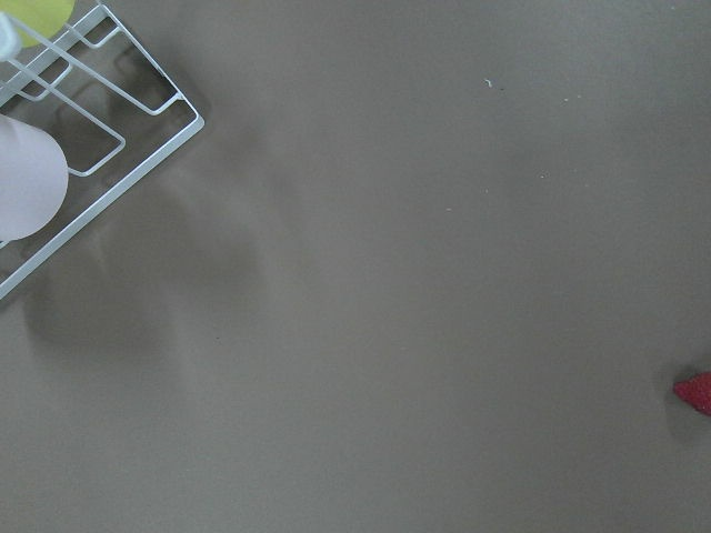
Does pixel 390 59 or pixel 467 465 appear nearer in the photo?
pixel 467 465

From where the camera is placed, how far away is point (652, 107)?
15.54 inches

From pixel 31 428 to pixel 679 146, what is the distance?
54.0 cm

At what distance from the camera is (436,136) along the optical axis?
1.323ft

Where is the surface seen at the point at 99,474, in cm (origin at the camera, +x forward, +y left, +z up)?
(38.8, 19.3, -15.5)

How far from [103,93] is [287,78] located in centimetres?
15.2

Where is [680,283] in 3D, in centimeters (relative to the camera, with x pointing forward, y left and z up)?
(37.7, -23.8, -1.0)

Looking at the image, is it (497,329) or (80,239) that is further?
(80,239)

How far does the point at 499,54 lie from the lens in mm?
408

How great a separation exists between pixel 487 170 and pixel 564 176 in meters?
0.058

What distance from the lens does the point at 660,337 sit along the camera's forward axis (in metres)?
0.374

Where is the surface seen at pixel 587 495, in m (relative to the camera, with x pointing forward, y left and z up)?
(0.364, -0.163, -0.160)

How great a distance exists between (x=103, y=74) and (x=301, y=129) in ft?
0.569

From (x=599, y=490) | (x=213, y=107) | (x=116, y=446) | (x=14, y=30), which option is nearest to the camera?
(x=14, y=30)

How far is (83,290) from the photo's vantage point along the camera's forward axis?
407 millimetres

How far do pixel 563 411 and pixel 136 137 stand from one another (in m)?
0.391

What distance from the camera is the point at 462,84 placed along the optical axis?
407mm

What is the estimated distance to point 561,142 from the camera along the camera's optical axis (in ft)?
1.299

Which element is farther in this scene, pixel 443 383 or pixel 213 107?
pixel 213 107

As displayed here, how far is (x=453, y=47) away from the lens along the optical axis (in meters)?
0.411

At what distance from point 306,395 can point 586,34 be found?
0.355m

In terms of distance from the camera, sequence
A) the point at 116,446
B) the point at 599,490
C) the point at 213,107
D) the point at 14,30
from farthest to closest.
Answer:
the point at 213,107, the point at 116,446, the point at 599,490, the point at 14,30

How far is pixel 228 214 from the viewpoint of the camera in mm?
406
